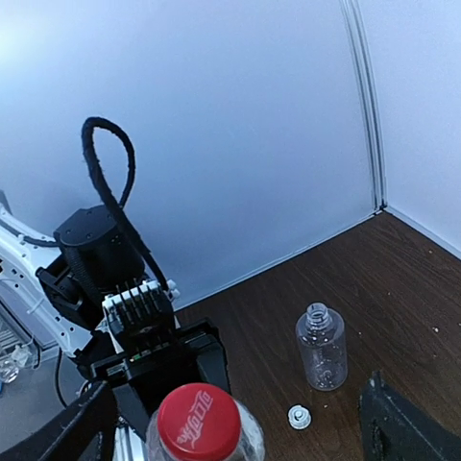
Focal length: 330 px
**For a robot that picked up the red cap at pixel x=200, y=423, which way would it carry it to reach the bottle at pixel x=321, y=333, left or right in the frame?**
right

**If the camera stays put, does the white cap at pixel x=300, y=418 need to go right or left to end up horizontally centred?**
left

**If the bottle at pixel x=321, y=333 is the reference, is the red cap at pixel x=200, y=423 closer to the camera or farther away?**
closer

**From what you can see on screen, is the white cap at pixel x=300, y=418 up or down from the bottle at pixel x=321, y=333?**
down

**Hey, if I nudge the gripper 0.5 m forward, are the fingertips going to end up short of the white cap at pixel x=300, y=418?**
no

